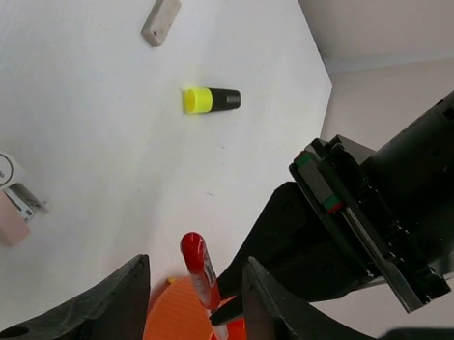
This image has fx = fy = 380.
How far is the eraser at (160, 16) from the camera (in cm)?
36.4
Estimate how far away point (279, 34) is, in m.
0.58
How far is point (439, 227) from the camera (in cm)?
15.7
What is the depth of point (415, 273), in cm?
14.3
